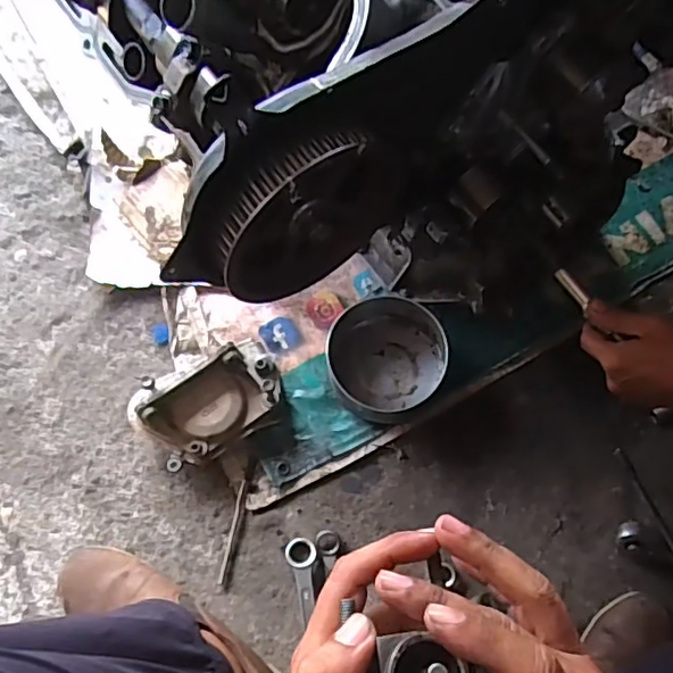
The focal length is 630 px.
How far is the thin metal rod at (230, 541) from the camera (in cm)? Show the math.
Edges: (247, 480), (222, 591)
Actual size: about 13.4 cm
Size in the image = sqrt((247 - 222)^2 + (591 - 480)^2) = 114 px
Depth = focal length * actual size / size in the image = 630 * 13.4 / 114 = 74.1 cm
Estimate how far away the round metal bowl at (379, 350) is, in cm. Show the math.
Edges: (385, 294), (385, 423)
Actual size: about 16.0 cm
Size in the image = 423 - 294 = 129 px
Depth = focal length * actual size / size in the image = 630 * 16.0 / 129 = 78.1 cm
